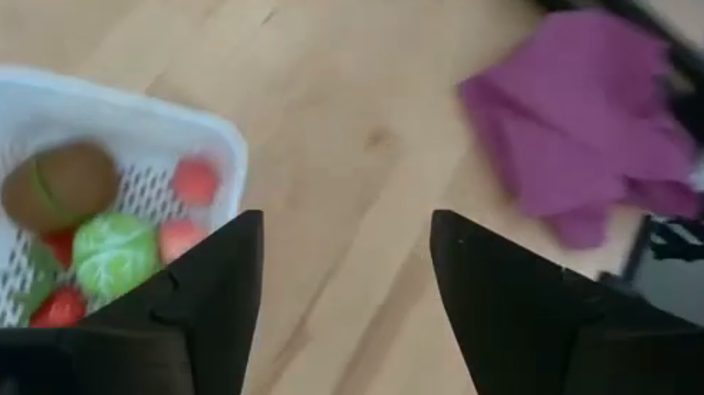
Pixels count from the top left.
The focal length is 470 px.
Question: Is the green ball to the gripper's left or to its right?
Answer: I'm going with left.

Question: Is the red strawberry @ (196, 180) to the gripper's left or to its right?
Answer: I'm going with left.

Question: What's the remaining forward stroke to the green ball?
Answer: 0.132 meters along the approach axis.

Question: In the wrist image, what vertical offset does the green ball have from the end effector's pointing axis?
Answer: A correction of 0.090 meters down.

Question: What's the remaining forward stroke to the red strawberry @ (196, 180)?
Answer: Something like 0.187 meters.

